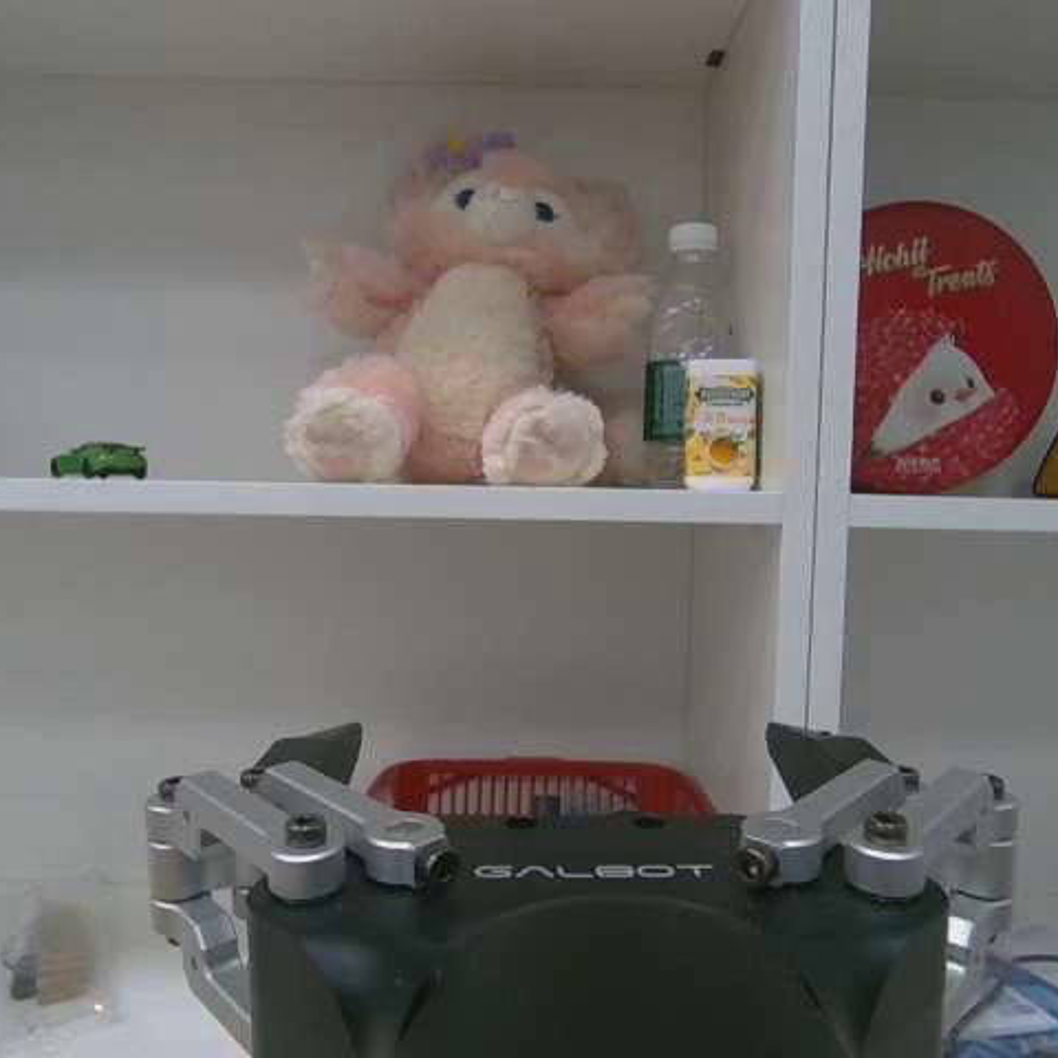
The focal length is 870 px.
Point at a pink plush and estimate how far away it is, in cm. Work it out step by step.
Pixel: (505, 287)
Edges: (321, 305), (649, 313)
Size in pixels = √((649 - 321)² + (313 - 305)²) = 328 px
Real size ≈ 22.9 cm
Depth = focal length × real size / size in pixels = 870 × 22.9 / 328 = 60.7 cm
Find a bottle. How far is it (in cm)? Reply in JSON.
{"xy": [691, 329], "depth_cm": 58.2}
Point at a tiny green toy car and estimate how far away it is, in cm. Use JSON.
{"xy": [100, 457], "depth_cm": 57.0}
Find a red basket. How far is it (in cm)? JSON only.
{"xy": [521, 783], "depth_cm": 73.0}
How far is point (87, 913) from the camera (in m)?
0.675
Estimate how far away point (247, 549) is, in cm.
72.8
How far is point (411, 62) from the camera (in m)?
0.663
